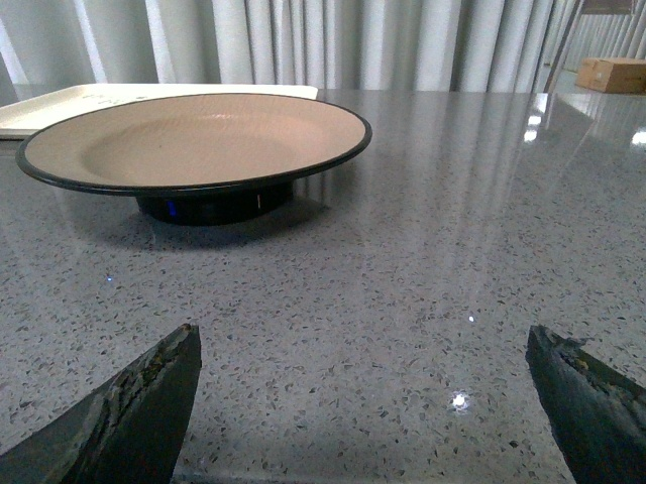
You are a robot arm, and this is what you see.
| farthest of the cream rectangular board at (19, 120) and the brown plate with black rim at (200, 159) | The cream rectangular board |
